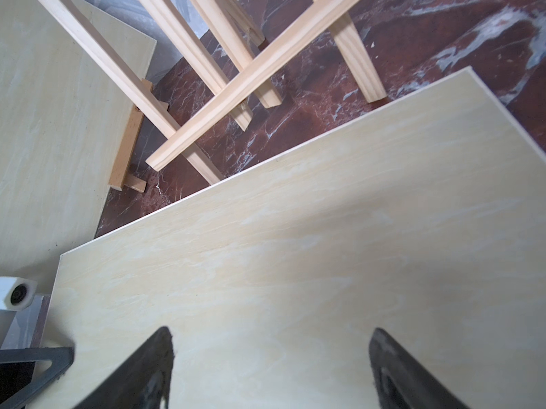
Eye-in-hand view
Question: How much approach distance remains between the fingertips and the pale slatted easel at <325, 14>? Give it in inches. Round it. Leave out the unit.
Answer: 4

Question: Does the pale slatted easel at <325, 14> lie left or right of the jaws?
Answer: right

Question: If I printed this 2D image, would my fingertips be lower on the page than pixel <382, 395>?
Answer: no

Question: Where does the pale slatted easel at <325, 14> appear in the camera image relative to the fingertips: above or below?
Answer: above

